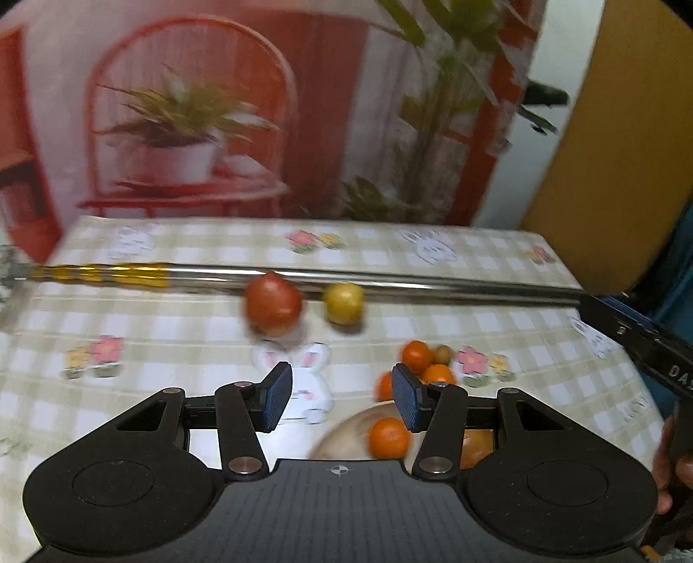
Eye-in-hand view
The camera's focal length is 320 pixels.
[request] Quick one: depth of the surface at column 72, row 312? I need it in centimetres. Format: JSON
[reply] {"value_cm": 28.2}
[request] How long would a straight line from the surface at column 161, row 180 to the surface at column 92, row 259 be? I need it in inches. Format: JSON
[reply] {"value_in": 9.1}
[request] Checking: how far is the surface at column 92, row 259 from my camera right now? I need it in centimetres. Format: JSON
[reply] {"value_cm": 34.6}
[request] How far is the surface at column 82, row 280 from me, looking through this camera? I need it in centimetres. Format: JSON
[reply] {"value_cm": 31.4}
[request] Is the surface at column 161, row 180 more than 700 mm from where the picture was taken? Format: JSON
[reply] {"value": false}
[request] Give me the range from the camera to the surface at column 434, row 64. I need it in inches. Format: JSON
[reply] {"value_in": 18.5}
